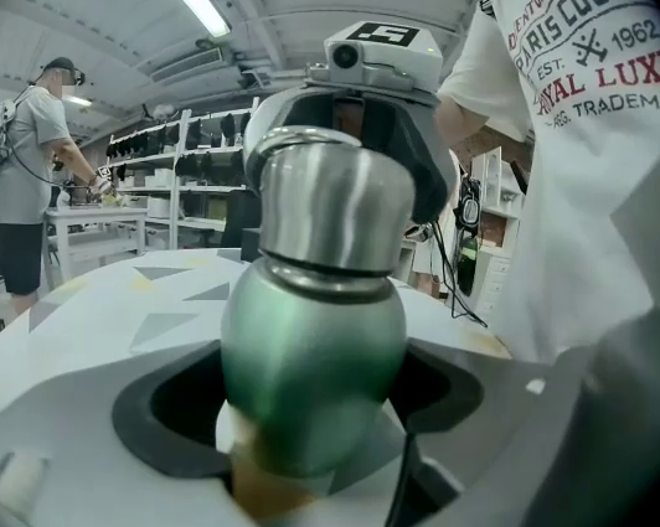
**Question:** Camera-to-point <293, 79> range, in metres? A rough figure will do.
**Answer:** 1.7 m

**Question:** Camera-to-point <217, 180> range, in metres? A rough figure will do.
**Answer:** 1.8 m

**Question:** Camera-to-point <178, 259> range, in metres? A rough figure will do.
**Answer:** 0.3 m

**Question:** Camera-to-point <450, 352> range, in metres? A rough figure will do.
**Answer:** 0.1 m

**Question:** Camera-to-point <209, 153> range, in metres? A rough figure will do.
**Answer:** 1.6 m

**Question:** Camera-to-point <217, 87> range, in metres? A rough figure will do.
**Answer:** 1.7 m

